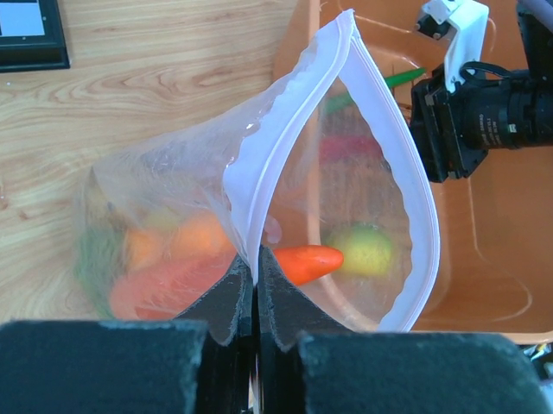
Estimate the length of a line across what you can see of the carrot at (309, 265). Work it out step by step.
Physical size ≈ 1.9 cm
Opposite edges: (307, 245), (311, 280)
Size in pixels = √((311 - 307)² + (280 - 245)²) = 35 px
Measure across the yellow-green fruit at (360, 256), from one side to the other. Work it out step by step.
Physical size ≈ 2.6 cm
Opposite edges: (360, 225), (360, 275)
Size in pixels = 275 - 225 = 50 px
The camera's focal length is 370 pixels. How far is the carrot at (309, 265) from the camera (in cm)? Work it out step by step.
Distance from the camera = focal length · physical size / size in pixels = 370 · 1.9 / 35 = 20.1 cm
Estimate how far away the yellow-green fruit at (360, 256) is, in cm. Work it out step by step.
Distance from the camera = focal length · physical size / size in pixels = 370 · 2.6 / 50 = 19.2 cm
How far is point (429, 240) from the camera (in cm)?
16.6
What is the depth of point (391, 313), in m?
0.171
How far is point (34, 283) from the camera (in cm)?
34.5
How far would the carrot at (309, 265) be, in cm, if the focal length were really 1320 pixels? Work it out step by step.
Distance from the camera = focal length · physical size / size in pixels = 1320 · 1.9 / 35 = 71.7 cm
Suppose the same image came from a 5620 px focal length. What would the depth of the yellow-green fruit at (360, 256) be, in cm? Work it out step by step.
Distance from the camera = focal length · physical size / size in pixels = 5620 · 2.6 / 50 = 292.2 cm
